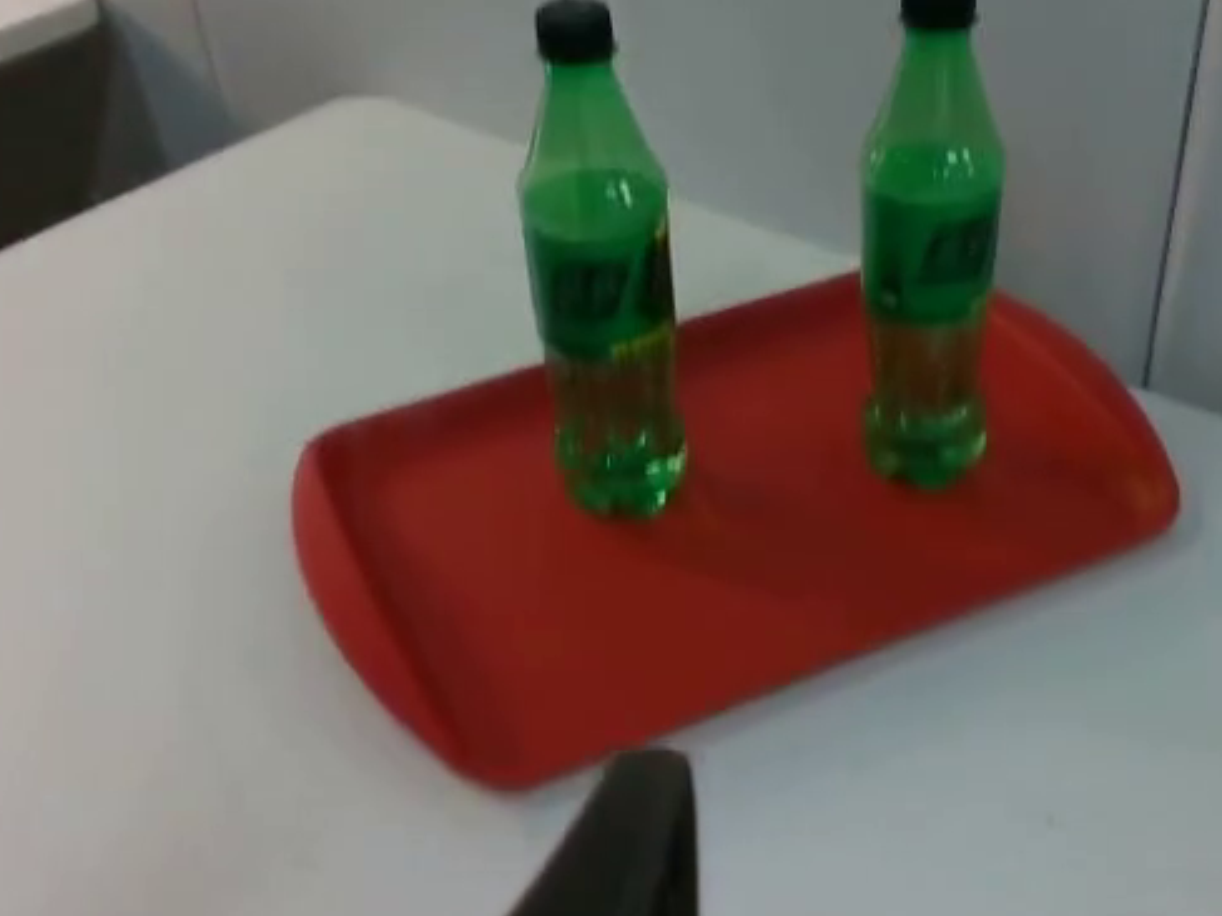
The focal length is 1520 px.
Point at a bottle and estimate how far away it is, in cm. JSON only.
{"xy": [595, 212], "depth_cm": 60.6}
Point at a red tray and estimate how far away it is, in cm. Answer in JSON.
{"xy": [540, 638], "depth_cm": 64.3}
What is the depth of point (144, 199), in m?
0.974
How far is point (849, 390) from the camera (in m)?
0.780
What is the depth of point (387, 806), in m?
0.577
